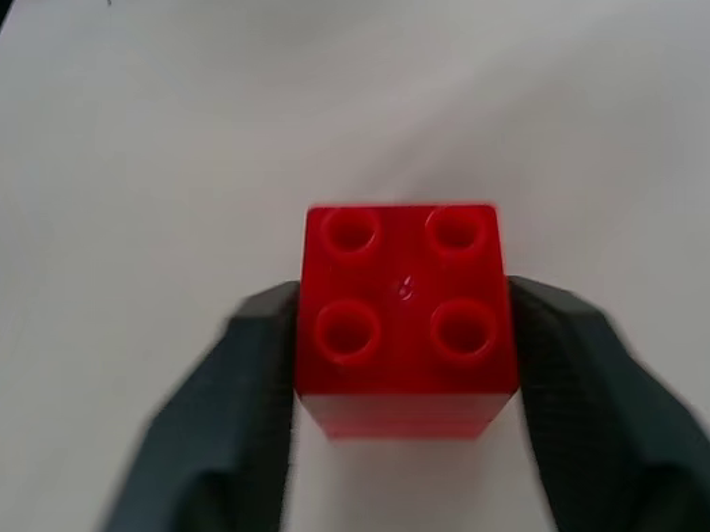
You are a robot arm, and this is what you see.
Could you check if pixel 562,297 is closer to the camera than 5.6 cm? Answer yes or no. No.
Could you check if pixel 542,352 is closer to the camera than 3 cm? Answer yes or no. No.
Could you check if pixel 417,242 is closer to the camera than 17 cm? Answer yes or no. Yes.
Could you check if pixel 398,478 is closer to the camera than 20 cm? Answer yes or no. Yes.
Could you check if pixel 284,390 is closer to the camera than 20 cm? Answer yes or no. Yes.
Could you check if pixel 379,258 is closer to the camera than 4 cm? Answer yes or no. No.
